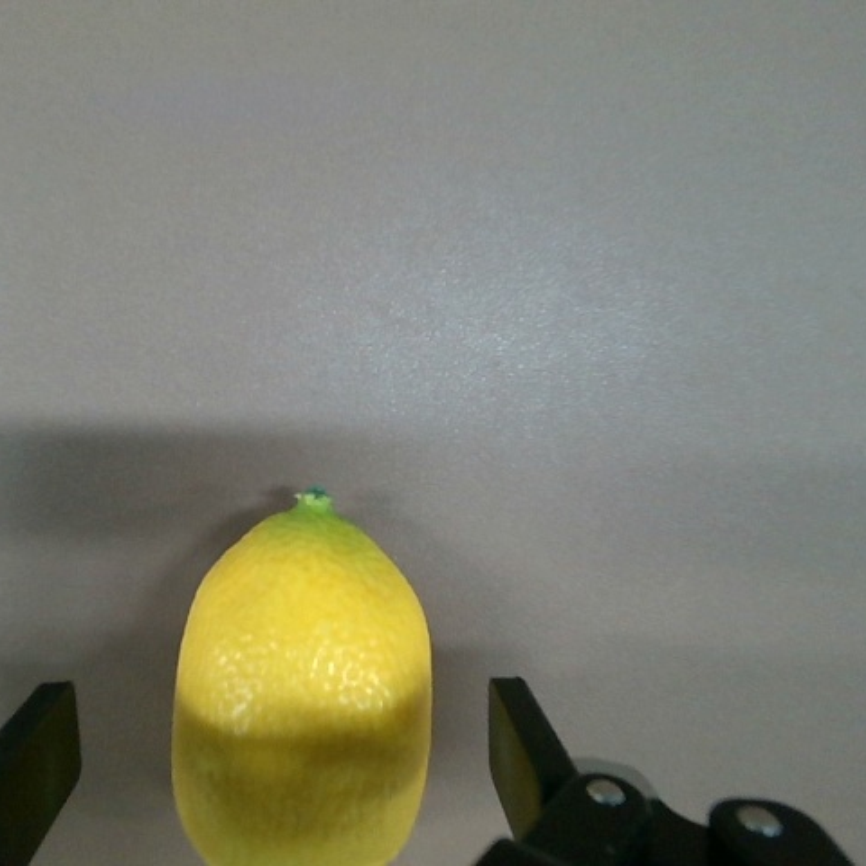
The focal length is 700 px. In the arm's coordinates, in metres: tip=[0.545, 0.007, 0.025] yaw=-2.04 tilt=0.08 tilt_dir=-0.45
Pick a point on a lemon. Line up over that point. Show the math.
Lemon: at (300, 744)
Going straight down, the gripper lands at: (284, 690)
Gap right in the image ≈ 0.005 m
Gap up in the image ≈ 0.004 m
Image right, in the arm's axes = (cos(yaw), sin(yaw)) = (cos(-2.04), sin(-2.04)) = (-0.452, -0.892)
Image up, in the arm's axes = (-sin(yaw), cos(yaw)) = (0.892, -0.452)
Move = gap right * image right + gap up * image up = 0.005 * (-0.452, -0.892) + 0.004 * (0.892, -0.452) = (0.001, -0.006) m
New position = tip + move = (0.545, 0.007) + (0.001, -0.006) = (0.546, 0.001) m
Length of the move = sqrt(0.001^2 + (-0.006)^2) = 0.006 m
Lined up already (within 0.02 m)? 0.006 < 0.02, so yes
